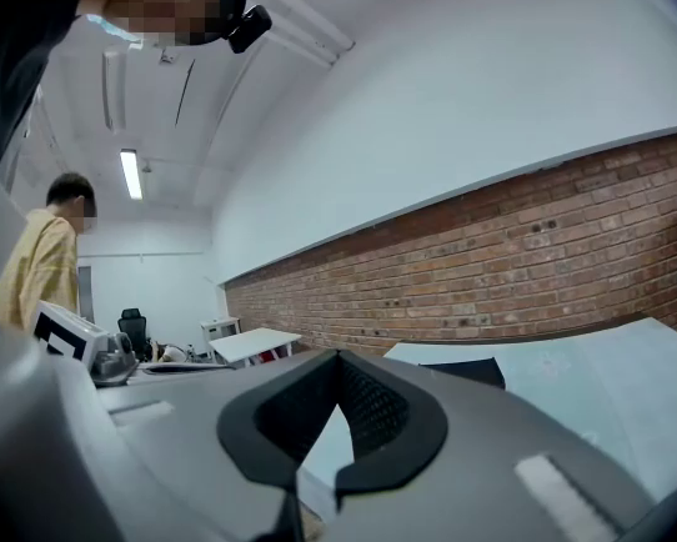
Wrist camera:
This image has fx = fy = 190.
Identify the one closer to the camera: point (304, 217) or point (245, 262).
Answer:
point (304, 217)
Identify the one closer to the camera: point (349, 85) or point (222, 242).
Answer:
point (349, 85)
Identify the one closer to the camera: point (214, 260) or point (294, 103).
Answer:
point (294, 103)
